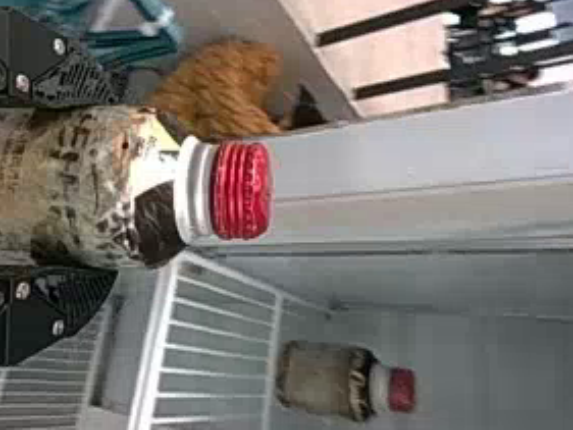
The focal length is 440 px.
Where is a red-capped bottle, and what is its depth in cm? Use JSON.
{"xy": [86, 188], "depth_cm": 14.1}
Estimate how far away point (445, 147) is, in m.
0.210
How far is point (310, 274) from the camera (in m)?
0.393
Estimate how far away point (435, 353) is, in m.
0.526
